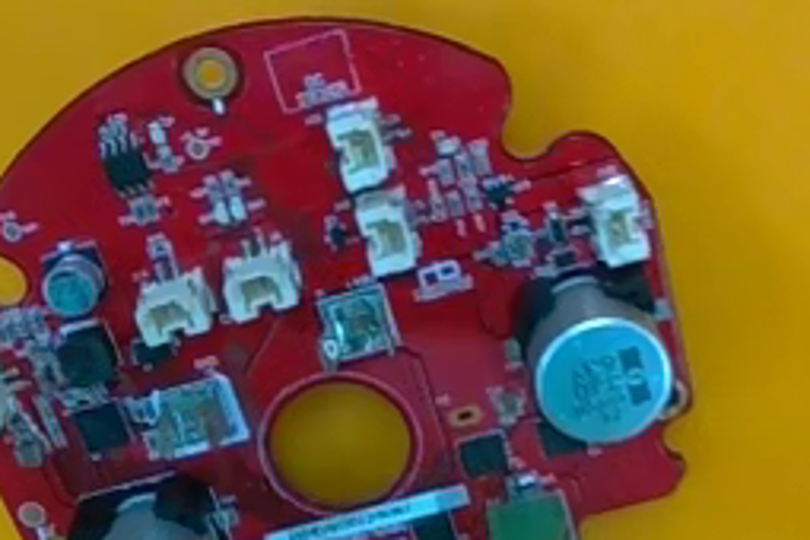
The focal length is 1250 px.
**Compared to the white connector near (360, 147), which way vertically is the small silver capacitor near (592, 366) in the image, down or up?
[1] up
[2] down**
2

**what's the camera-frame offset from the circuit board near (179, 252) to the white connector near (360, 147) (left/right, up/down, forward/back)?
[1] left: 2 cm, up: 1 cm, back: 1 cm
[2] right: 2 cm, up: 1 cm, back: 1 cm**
2

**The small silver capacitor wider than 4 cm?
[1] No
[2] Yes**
1

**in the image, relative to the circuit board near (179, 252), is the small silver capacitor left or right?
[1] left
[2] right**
2

